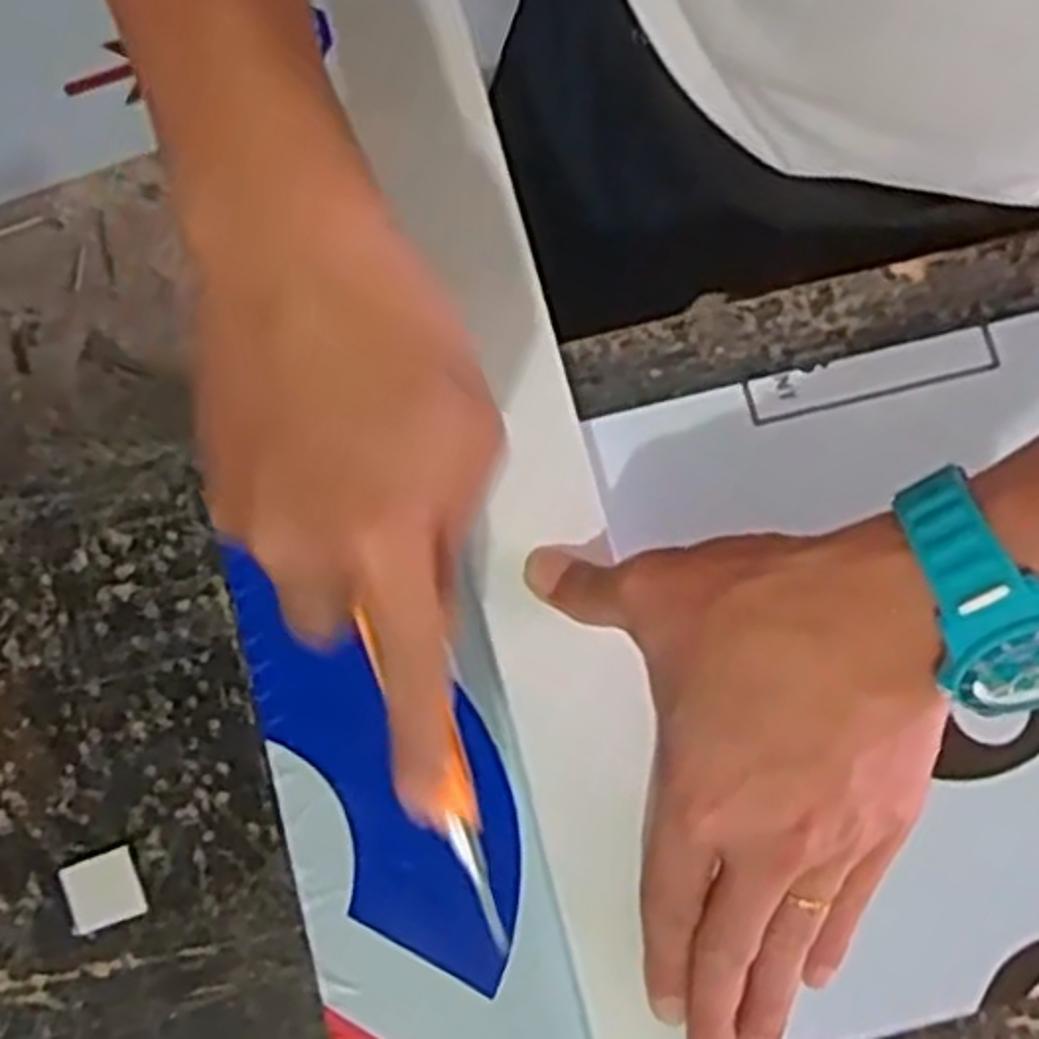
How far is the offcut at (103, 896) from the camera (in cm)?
43.0
